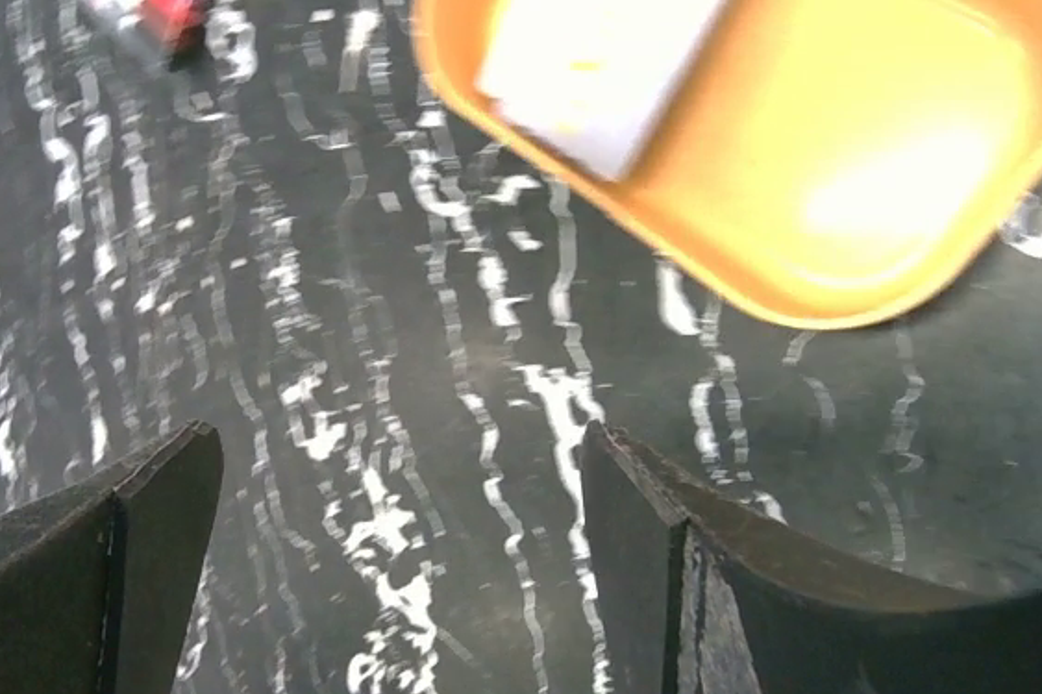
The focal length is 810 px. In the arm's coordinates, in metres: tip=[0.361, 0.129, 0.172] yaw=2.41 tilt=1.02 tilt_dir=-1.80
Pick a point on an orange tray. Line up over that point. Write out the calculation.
Orange tray: at (930, 171)
Spot straight below the gripper: (694, 385)
Error right in the image ~ 0.069 m
Error up in the image ~ 0.064 m
Image right, in the arm's axes = (cos(yaw), sin(yaw)) = (cos(2.41), sin(2.41)) = (-0.744, 0.668)
Image up, in the arm's axes = (-sin(yaw), cos(yaw)) = (-0.668, -0.744)
Move = error right * image right + error up * image up = 0.069 * (-0.744, 0.668) + 0.064 * (-0.668, -0.744) = (-0.094, -0.002) m
Target = tip + move = (0.361, 0.129) + (-0.094, -0.002) = (0.267, 0.127) m
Distance to move = sqrt((-0.094)**2 + (-0.002)**2) = 0.094 m
Lined up to begin with (within 0.02 m)? 0.094 >= 0.02, so no
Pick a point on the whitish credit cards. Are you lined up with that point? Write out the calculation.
Whitish credit cards: at (624, 23)
Spot straight below the gripper: (694, 385)
Error right in the image ~ -0.011 m
Error up in the image ~ 0.115 m
Image right, in the arm's axes = (cos(yaw), sin(yaw)) = (cos(2.41), sin(2.41)) = (-0.744, 0.668)
Image up, in the arm's axes = (-sin(yaw), cos(yaw)) = (-0.668, -0.744)
Move = error right * image right + error up * image up = -0.011 * (-0.744, 0.668) + 0.115 * (-0.668, -0.744) = (-0.069, -0.093) m
Target = tip + move = (0.361, 0.129) + (-0.069, -0.093) = (0.292, 0.036) m
Distance to move = sqrt((-0.069)**2 + (-0.093)**2) = 0.116 m
Lined up (within 0.02 m)? 0.116 >= 0.02, so no
